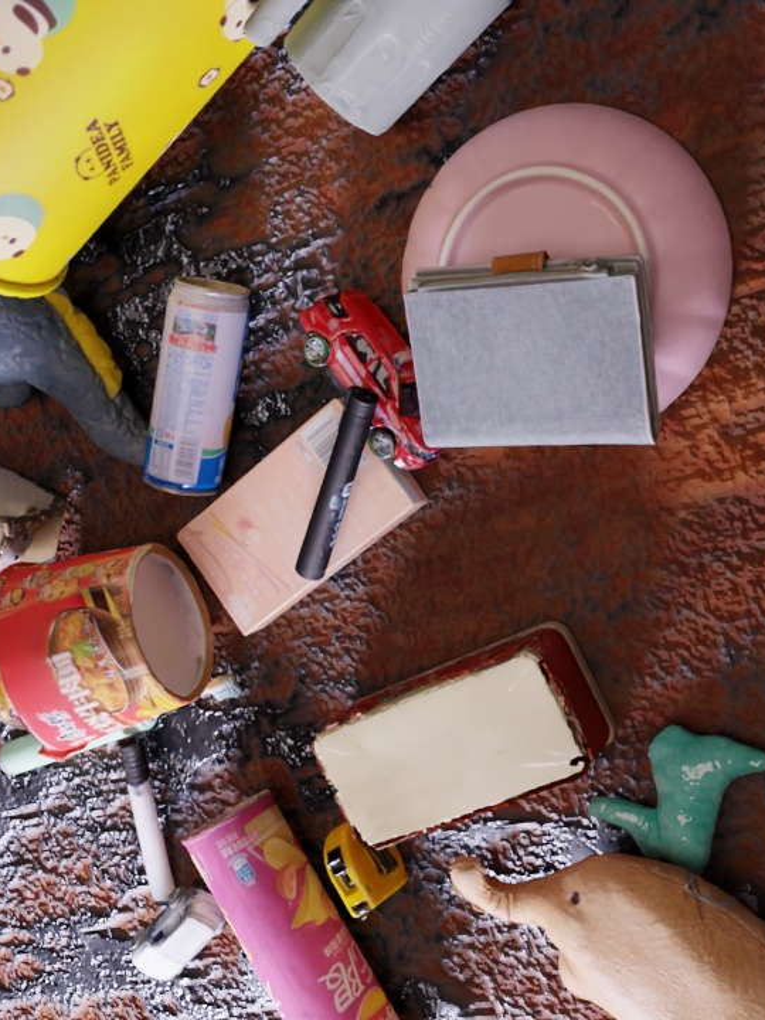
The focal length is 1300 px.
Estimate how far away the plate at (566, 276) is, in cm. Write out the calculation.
Edges: (566, 103), (566, 444)
Real size across the view ≈ 19.1 cm
Apparent size = 444 − 103 = 341 px
Distance = focal length × real size ÷ apparent size = 1300 × 19.1 ÷ 341 = 72.8 cm
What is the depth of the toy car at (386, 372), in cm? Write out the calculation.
Edges: (316, 301), (435, 459)
Real size across the view ≈ 11.9 cm
Apparent size = √((435 − 316)² + (459 − 301)²) = 198 px
Distance = focal length × real size ÷ apparent size = 1300 × 11.9 ÷ 198 = 78.1 cm
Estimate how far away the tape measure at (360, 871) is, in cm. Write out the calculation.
Edges: (331, 831), (388, 899)
Real size across the view ≈ 5.8 cm
Apparent size = √((388 − 331)² + (899 − 831)²) = 89 px
Distance = focal length × real size ÷ apparent size = 1300 × 5.8 ÷ 89 = 84.7 cm
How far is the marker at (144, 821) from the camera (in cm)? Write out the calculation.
Edges: (128, 739), (166, 902)
Real size across the view ≈ 12.1 cm
Apparent size = √((166 − 128)² + (902 − 739)²) = 167 px
Distance = focal length × real size ÷ apparent size = 1300 × 12.1 ÷ 167 = 94.2 cm
